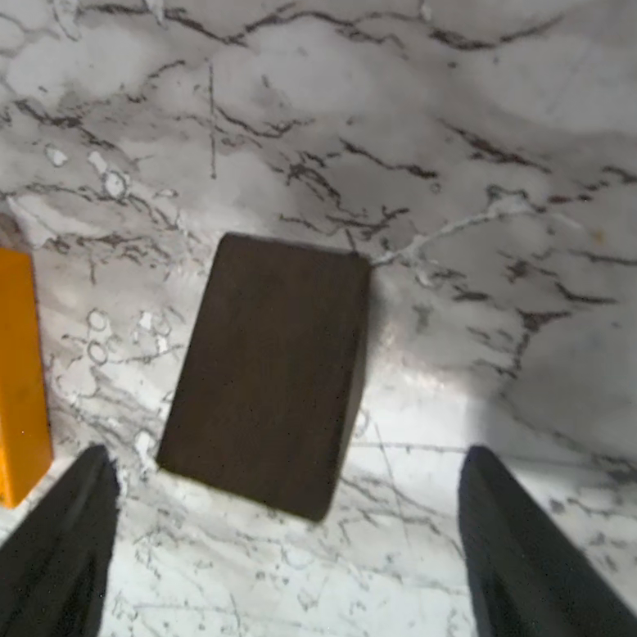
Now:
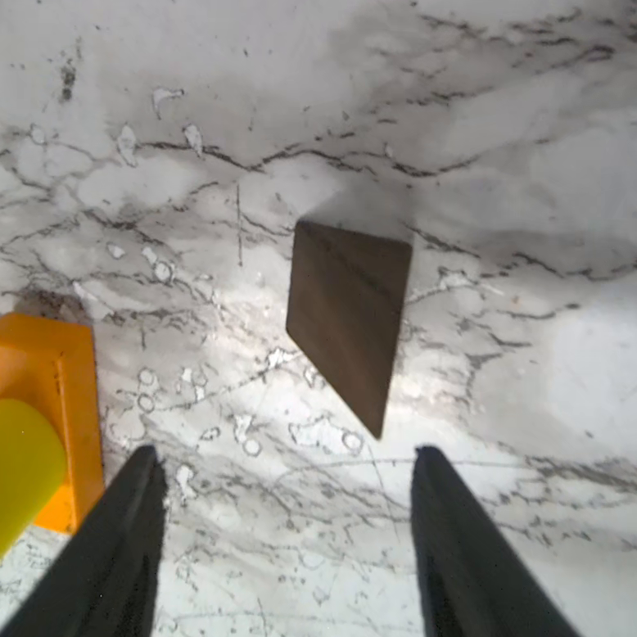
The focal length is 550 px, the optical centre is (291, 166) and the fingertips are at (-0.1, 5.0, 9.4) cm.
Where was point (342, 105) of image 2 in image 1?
out of view
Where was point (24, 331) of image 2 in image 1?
out of view
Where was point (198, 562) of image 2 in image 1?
[161, 546]
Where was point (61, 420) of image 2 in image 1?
out of view
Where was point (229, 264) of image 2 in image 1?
[199, 175]
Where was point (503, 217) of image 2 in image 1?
[592, 112]
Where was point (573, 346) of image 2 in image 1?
out of view
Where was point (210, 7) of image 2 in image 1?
out of view
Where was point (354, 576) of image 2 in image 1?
[350, 581]
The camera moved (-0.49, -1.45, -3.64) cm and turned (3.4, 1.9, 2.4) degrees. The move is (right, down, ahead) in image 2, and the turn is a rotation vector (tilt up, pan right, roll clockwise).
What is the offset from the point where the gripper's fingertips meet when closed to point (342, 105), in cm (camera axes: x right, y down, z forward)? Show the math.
Same point in image 1: out of view, so can't triangulate
Depth by eye ≈ 12.2 cm
Right of the camera = (x - centre x) · depth / focal length = (342 - 291) · 12.2 / 550 = 1.1 cm
Down from the camera = (y - centre y) · depth / focal length = (105 - 166) · 12.2 / 550 = -1.4 cm
From the fingertips = (right, down, depth) - fingertips = (1.1, -1.4, 12.2) - (-0.1, 5.0, 9.4) = (1.2, -6.4, 2.8) cm
Would closing now pinch that exact spot? no
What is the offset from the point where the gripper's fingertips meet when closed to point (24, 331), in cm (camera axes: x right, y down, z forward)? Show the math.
Same point in image 1: out of view, so can't triangulate
Depth by eye ≈ 15.4 cm
Right of the camera ≈ -7.5 cm
Down from the camera ≈ 4.3 cm
From the fingertips = (right, down, depth) - fingertips = (-7.5, 4.3, 15.4) - (-0.1, 5.0, 9.4) = (-7.4, -0.7, 6.0) cm
Would closing now pinch that exact spot? no
